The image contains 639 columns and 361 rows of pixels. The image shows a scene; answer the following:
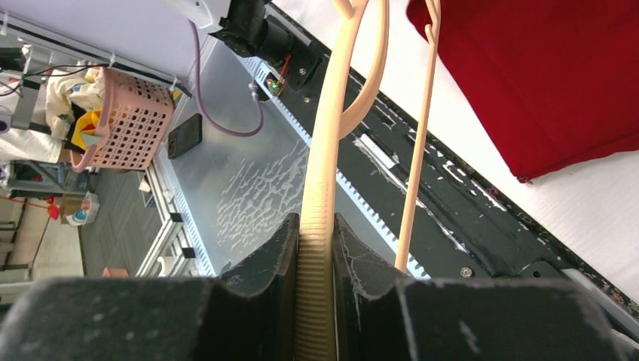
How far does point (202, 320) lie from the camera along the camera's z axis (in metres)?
0.032

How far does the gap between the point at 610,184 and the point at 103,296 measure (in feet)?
1.231

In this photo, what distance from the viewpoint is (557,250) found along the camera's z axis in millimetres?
302

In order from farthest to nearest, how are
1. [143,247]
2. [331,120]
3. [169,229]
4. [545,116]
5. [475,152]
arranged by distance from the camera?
[143,247] > [169,229] > [475,152] > [545,116] > [331,120]

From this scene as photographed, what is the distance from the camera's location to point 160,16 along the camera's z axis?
2.406 ft

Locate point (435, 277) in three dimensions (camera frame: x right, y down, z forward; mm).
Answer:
(135, 110, 370)

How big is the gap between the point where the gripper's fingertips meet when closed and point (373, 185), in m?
0.300

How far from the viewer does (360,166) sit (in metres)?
0.459

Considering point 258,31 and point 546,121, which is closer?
point 546,121

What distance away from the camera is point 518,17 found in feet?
1.116

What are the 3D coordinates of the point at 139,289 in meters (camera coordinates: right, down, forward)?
(-0.019, 0.011, 0.034)

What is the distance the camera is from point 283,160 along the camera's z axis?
56.6 cm

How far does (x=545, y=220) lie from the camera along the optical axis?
0.311 meters

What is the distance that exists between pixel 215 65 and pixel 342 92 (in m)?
0.724

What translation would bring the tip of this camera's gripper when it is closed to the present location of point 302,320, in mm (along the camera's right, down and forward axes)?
(-3, 27, -48)

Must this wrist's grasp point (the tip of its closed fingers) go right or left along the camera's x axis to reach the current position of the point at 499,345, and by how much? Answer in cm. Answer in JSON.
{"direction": "right", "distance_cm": 1.9}

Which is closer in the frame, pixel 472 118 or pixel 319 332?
pixel 319 332

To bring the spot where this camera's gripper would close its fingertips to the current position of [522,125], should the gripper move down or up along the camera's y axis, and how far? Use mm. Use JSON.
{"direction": "up", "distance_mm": 73}

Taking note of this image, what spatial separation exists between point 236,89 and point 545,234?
604 mm

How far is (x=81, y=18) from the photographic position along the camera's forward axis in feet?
2.169

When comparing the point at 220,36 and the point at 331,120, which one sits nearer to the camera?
the point at 331,120

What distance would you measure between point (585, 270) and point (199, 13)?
544mm

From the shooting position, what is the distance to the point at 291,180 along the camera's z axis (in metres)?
0.546

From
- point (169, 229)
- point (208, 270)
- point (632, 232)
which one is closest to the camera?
point (632, 232)

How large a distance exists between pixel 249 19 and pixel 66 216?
4.659 m

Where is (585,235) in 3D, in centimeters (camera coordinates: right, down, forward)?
(24.1, 4.9, 29.1)

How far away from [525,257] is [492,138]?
12.3 cm
